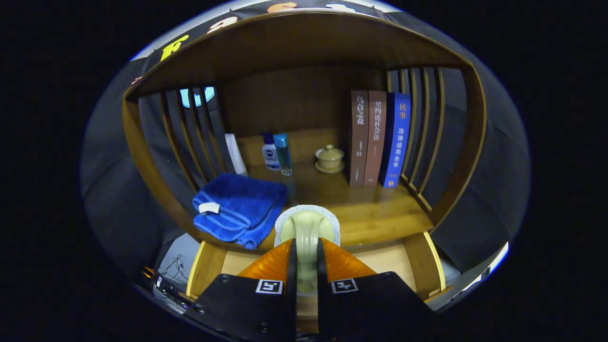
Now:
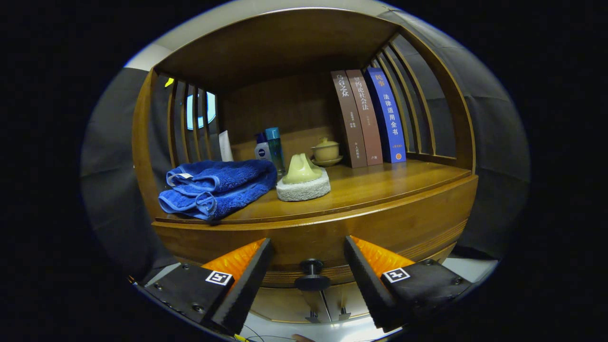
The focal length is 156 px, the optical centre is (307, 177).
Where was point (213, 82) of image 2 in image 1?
[208, 79]
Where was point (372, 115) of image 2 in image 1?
[380, 146]
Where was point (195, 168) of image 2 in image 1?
[216, 189]
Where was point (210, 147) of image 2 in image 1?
[217, 147]
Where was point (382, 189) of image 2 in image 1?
[359, 234]
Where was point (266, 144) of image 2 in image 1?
[273, 147]
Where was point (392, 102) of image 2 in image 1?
[405, 136]
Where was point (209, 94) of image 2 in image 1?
[206, 88]
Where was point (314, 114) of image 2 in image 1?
[324, 113]
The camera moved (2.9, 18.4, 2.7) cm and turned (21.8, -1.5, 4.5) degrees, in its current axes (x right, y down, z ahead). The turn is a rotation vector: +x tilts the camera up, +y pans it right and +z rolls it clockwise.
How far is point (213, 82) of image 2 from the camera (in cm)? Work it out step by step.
Same point in image 1: (208, 79)
Lens distortion: too large to triangulate
Depth ~ 32.0 cm
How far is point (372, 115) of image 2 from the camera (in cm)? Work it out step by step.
Same point in image 1: (380, 146)
Lens distortion: too large to triangulate
Depth ~ 29.3 cm
